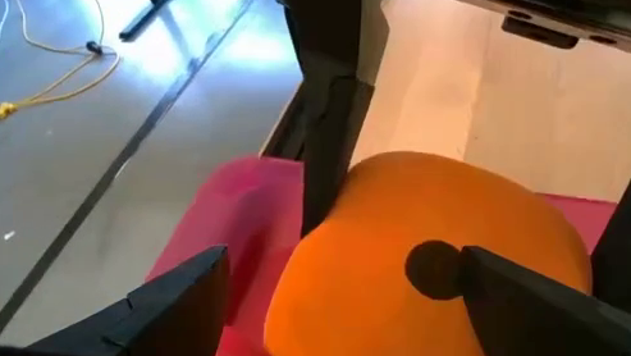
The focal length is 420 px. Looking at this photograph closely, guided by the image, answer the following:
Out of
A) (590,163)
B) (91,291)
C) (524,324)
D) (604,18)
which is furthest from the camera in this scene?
(91,291)

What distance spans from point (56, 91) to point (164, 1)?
0.963m

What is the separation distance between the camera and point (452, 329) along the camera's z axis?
112 mm

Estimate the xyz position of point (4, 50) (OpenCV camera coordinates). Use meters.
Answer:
(-2.229, -0.912, 2.909)

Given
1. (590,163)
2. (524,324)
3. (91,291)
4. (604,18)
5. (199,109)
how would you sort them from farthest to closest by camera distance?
(199,109) > (91,291) > (590,163) > (604,18) > (524,324)

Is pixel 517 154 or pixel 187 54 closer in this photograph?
pixel 517 154

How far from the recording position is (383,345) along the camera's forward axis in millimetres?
115

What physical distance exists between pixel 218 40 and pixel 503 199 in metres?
2.381

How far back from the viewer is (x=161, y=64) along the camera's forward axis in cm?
226.9

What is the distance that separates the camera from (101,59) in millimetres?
2469

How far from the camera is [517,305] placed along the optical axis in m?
0.084

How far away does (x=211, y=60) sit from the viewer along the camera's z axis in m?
2.172

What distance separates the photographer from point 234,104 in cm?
188.2

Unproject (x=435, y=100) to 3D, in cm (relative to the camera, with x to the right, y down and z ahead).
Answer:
(9.1, -5.9, 32.0)

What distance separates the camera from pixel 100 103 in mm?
2151

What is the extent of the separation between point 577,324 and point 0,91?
125.48 inches

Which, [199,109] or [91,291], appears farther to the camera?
[199,109]

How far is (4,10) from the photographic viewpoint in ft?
11.078

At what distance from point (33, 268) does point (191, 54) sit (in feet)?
4.359

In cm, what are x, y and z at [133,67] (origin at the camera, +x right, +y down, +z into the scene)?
(-102.5, -62.3, 231.9)

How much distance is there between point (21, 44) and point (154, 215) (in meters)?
2.306

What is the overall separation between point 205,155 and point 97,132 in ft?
2.226

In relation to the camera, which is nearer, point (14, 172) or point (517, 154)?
point (517, 154)
